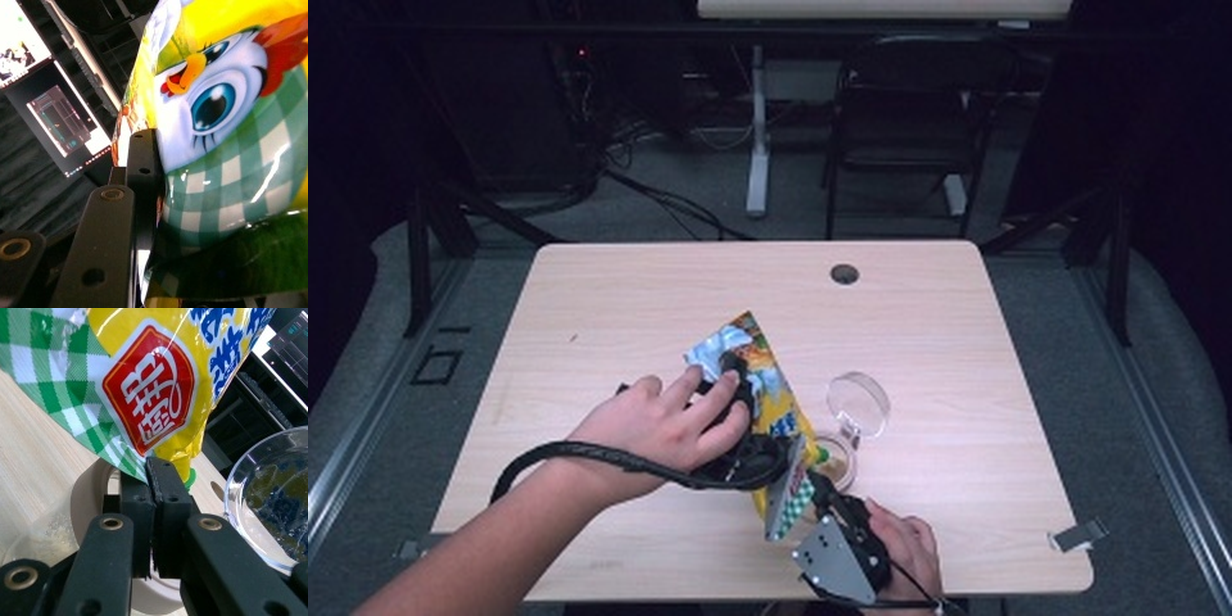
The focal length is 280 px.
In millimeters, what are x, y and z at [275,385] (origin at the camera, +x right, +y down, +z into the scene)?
(729, -466, 1792)

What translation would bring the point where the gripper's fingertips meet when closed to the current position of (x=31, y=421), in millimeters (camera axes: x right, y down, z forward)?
(-113, -46, 144)

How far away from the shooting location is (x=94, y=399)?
7.3 centimetres

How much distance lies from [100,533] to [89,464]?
22.4cm

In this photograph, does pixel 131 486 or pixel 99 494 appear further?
pixel 99 494

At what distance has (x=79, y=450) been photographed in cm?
28.5

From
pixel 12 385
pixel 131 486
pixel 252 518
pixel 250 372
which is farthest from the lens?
pixel 250 372

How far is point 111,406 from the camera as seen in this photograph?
0.078 metres

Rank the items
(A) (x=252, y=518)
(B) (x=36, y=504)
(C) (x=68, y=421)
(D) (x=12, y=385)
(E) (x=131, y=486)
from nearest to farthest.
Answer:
(C) (x=68, y=421) → (E) (x=131, y=486) → (A) (x=252, y=518) → (B) (x=36, y=504) → (D) (x=12, y=385)

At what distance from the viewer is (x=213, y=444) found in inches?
75.05

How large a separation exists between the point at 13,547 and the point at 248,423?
80.11 inches

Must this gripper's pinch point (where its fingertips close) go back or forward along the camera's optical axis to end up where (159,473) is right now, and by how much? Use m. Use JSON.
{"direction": "back", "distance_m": 0.019}

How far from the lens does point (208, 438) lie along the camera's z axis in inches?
74.52

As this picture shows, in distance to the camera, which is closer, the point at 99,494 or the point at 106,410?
the point at 106,410

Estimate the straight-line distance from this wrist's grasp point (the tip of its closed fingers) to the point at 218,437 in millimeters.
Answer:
2064

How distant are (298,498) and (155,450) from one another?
0.096 metres

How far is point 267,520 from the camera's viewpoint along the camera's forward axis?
0.533 ft

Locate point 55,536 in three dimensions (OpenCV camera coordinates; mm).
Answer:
(-45, 35, 124)

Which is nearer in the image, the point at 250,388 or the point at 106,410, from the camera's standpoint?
the point at 106,410

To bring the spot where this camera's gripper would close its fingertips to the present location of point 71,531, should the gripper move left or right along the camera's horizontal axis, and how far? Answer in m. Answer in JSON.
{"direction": "left", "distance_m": 0.031}

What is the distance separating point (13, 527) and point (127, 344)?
0.510ft

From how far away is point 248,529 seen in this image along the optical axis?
160 mm

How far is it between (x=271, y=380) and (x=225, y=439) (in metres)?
0.498

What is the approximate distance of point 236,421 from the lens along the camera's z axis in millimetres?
2053

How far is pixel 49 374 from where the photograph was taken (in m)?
0.060

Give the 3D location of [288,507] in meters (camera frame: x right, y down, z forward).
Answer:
(0.072, 0.025, 0.161)

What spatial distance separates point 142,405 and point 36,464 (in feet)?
0.566
